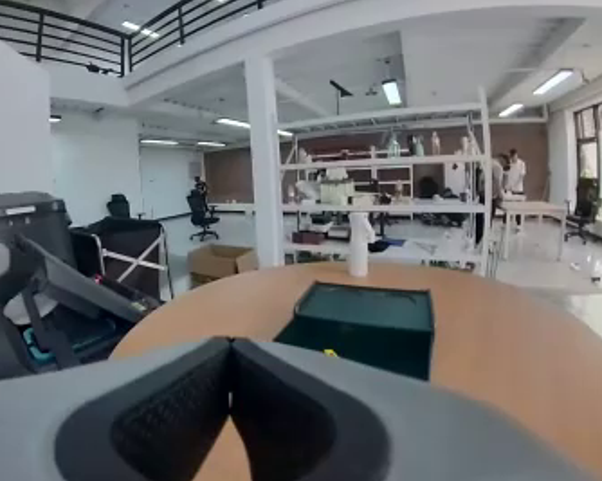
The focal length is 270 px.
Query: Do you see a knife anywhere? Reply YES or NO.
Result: NO.
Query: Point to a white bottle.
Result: (359, 249)
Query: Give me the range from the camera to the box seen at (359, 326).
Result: About 46.8 cm.
